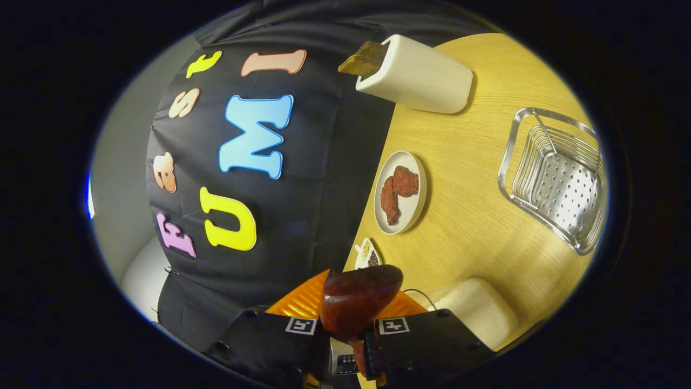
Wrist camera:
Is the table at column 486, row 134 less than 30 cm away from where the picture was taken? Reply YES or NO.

YES

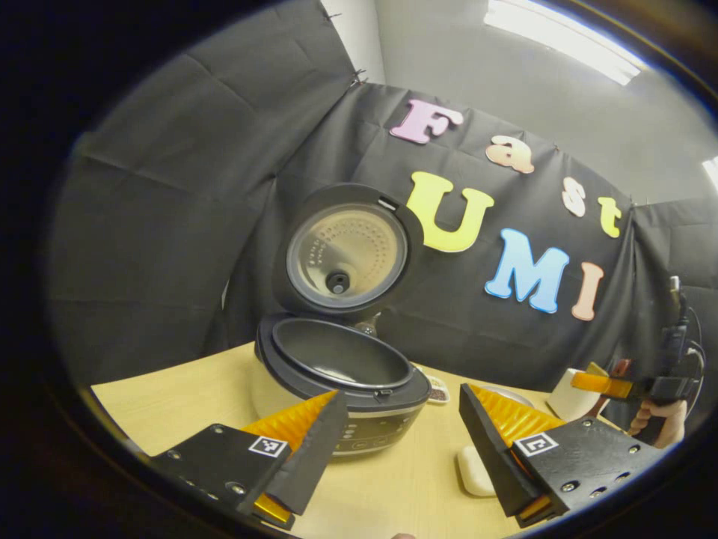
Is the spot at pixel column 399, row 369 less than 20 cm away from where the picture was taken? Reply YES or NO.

NO

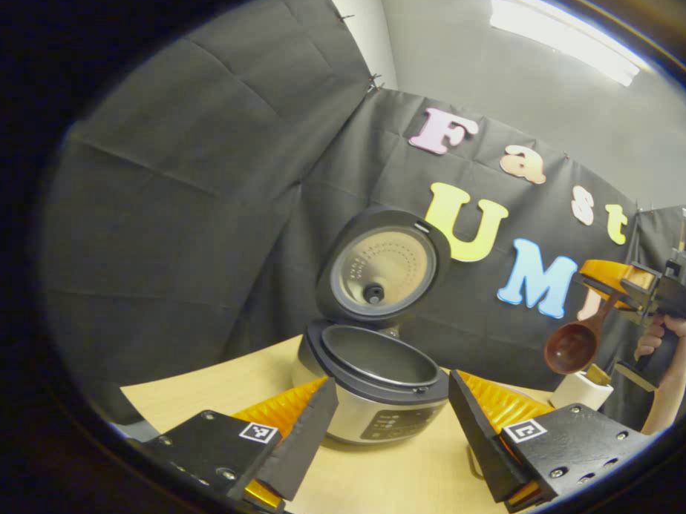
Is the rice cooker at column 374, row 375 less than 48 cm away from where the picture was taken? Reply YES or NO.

YES

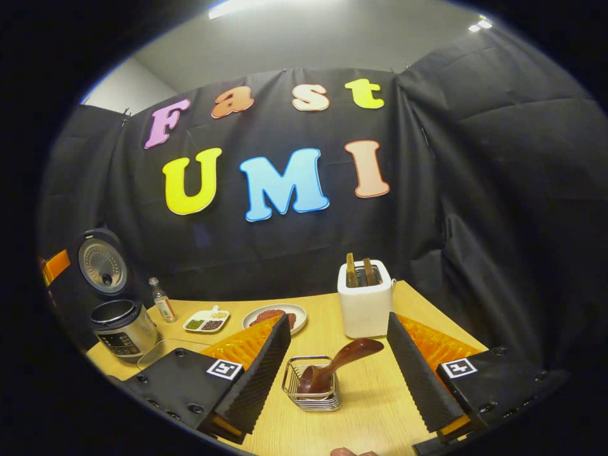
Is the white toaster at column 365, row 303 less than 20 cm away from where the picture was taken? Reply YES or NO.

NO

